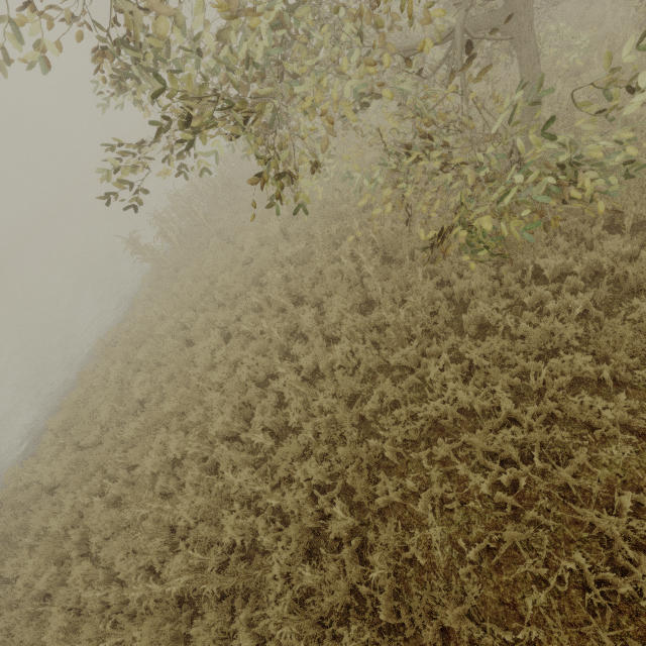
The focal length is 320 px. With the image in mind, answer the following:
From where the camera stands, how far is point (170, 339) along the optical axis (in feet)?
31.5

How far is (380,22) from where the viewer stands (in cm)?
235

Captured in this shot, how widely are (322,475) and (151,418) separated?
5344 mm

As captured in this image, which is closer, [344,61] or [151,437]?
[344,61]

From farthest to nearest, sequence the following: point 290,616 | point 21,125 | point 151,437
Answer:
point 21,125 > point 151,437 > point 290,616

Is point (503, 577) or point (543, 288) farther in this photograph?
point (543, 288)

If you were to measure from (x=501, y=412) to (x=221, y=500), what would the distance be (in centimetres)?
501

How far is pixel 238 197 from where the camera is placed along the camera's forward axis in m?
14.1

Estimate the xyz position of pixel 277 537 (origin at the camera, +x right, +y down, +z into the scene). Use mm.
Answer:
(-738, 3445, 5188)

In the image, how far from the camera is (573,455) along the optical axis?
4.11 metres

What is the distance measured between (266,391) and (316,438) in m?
1.88

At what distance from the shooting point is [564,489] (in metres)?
4.00

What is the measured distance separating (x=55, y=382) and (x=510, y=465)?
16.4 metres

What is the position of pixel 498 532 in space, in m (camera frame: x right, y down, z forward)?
(2.13, 2.55, 3.94)

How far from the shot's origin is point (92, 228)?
28453mm

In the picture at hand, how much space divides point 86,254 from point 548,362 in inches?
1140

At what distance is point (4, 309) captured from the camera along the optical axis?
27.4 meters

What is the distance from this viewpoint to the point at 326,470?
5539mm

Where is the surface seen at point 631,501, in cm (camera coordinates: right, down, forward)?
(351, 203, 367)

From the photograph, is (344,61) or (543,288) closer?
(344,61)

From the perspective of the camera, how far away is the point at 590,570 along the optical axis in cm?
352

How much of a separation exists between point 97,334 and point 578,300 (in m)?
16.5

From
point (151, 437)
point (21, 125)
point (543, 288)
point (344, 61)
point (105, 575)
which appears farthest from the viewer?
point (21, 125)
